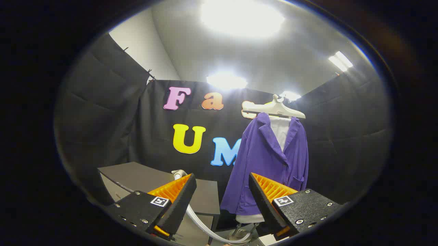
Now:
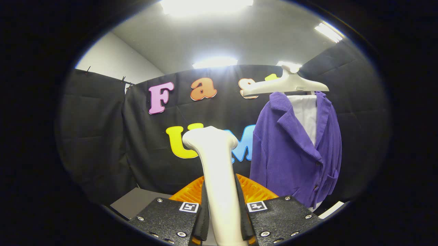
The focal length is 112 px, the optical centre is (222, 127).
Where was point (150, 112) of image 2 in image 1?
[165, 107]
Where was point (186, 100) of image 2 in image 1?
[197, 107]
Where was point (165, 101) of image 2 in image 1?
[180, 102]
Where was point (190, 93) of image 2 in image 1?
[202, 101]
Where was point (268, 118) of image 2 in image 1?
[253, 127]
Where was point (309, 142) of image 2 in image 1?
[278, 146]
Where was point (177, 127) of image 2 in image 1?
[184, 126]
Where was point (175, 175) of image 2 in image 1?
[167, 165]
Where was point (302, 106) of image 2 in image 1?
[278, 124]
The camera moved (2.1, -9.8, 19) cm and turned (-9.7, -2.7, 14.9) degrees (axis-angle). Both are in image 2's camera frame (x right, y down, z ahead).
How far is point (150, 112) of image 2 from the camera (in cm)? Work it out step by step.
Same point in image 1: (165, 107)
Lens distortion: too large to triangulate
Depth ≈ 80.3 cm
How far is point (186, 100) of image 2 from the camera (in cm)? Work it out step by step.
Same point in image 1: (197, 107)
Lens distortion: too large to triangulate
Depth ≈ 87.9 cm
